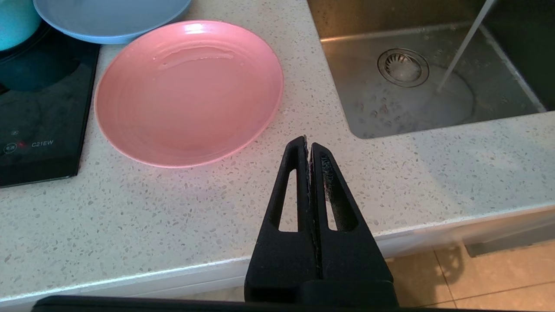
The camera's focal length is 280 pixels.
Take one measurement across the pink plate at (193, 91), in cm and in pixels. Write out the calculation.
Real span ≈ 20.2 cm
Endpoints: (100, 127), (278, 60)
Apparent span = √((278 − 100)² + (127 − 60)²) = 190 px
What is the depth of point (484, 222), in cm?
27.4
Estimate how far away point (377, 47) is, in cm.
67.5
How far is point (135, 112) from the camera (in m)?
0.32
